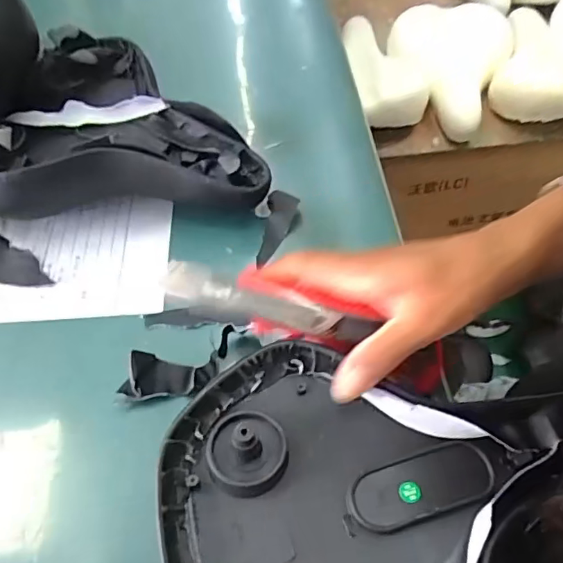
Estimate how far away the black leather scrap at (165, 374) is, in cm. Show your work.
Opposite edges: (118, 393), (233, 327)
Real size ≈ 8.6 cm
Size in pixels = √((233 − 118)² + (393 − 327)²) = 133 px
Focal length ≈ 510 px
Distance = focal length × real size ÷ size in pixels = 510 × 8.6 ÷ 133 = 33.0 cm
